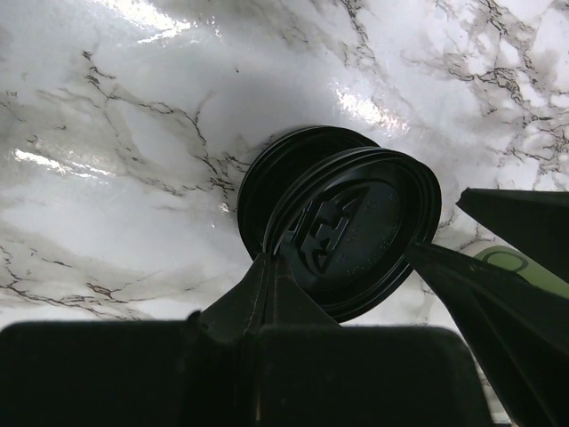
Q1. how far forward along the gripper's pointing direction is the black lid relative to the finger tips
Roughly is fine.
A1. 1 in

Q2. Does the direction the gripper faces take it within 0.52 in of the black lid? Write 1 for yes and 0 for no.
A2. 0

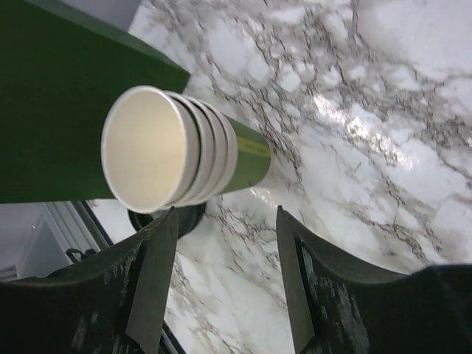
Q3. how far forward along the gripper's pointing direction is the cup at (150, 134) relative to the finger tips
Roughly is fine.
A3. 4 in

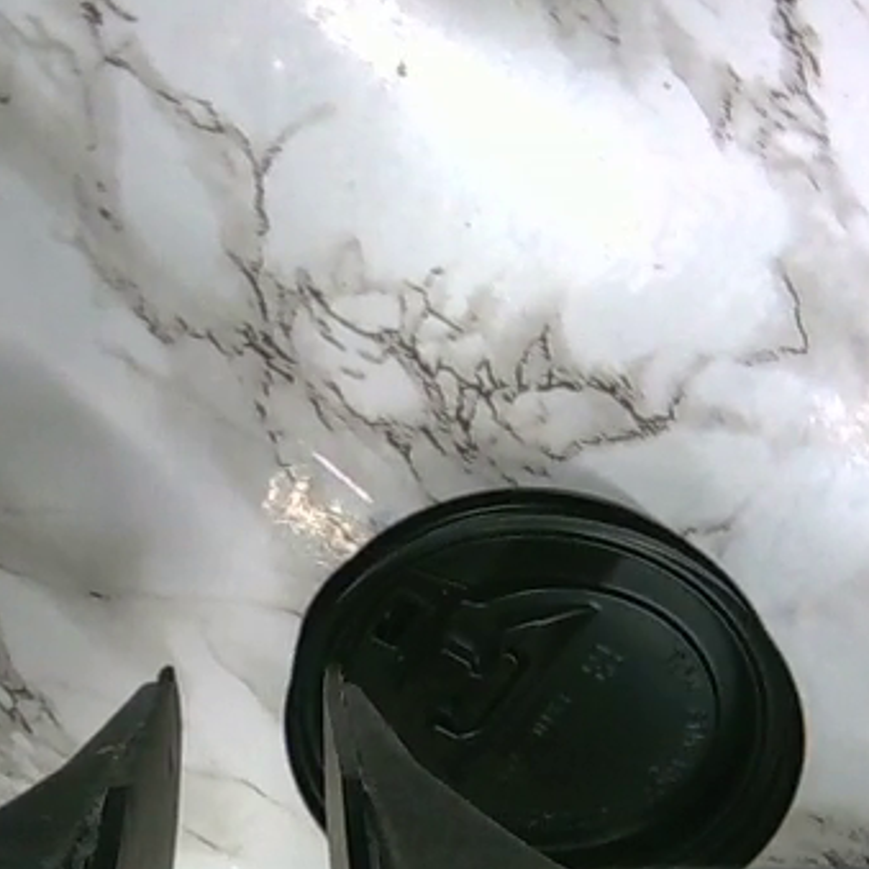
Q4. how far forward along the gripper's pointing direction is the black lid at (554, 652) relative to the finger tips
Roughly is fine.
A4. 1 in

